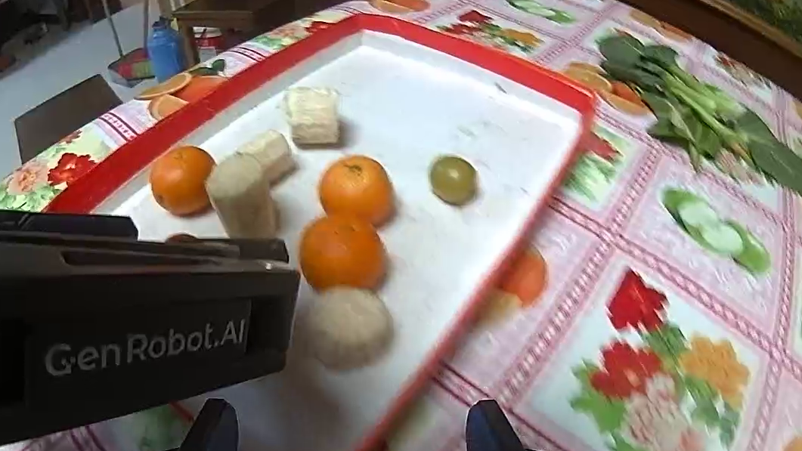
the green tomato at (454, 179) real width (millimeters):
24
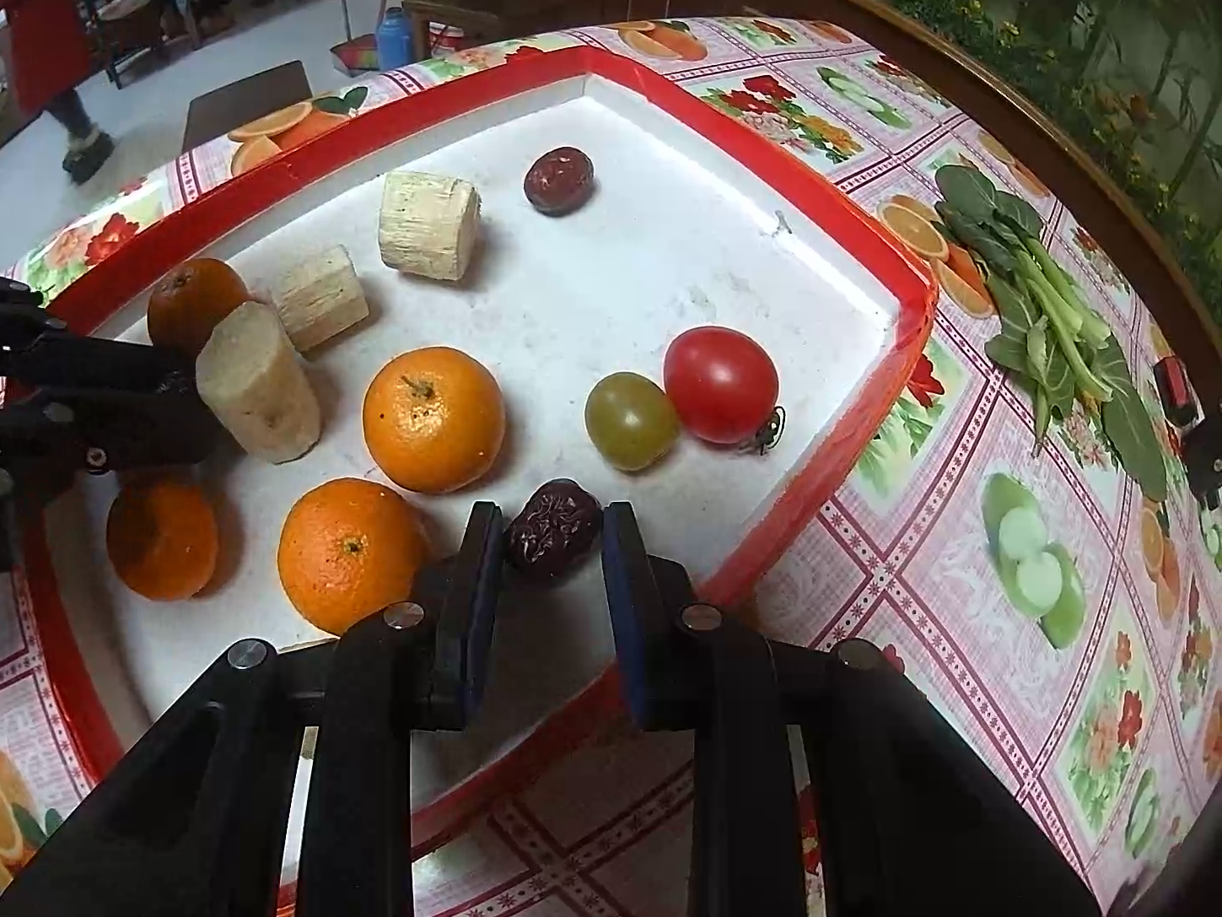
the orange at (434, 418) real width (millimeters):
34
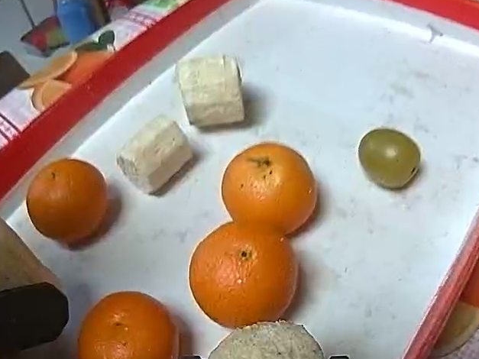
the green fruit at (387, 156) real width (millimeters):
26
